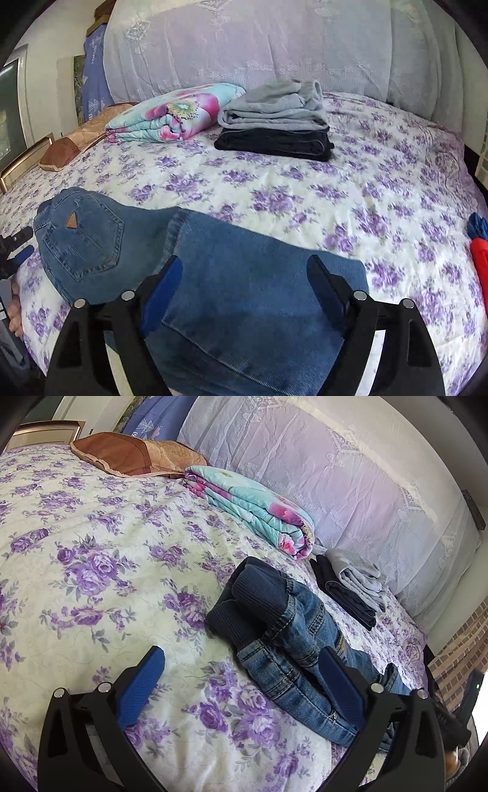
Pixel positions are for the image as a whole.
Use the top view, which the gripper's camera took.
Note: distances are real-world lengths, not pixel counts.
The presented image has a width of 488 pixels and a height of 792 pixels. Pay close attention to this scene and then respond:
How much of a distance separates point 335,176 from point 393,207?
0.135 m

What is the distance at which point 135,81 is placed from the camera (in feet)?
2.503

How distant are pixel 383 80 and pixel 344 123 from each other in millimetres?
278

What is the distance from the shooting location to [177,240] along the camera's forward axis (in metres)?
0.185

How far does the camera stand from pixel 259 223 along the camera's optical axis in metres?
0.251

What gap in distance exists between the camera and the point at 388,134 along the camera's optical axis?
0.453 metres

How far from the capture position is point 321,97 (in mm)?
392

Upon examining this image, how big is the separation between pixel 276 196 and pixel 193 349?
0.781ft

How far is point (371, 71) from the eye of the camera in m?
0.434

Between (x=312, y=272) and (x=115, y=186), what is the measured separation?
37.3 cm

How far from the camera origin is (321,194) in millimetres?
291

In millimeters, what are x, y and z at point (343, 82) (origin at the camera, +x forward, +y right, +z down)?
(522, 370, -472)

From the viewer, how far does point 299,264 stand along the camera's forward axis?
0.175 m

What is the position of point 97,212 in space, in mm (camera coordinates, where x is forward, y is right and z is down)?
(201, -205, 7)

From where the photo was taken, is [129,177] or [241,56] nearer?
[129,177]

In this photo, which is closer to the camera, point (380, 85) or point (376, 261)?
point (376, 261)

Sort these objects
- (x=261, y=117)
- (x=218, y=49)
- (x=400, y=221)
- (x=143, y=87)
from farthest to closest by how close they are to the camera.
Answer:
(x=143, y=87), (x=218, y=49), (x=261, y=117), (x=400, y=221)
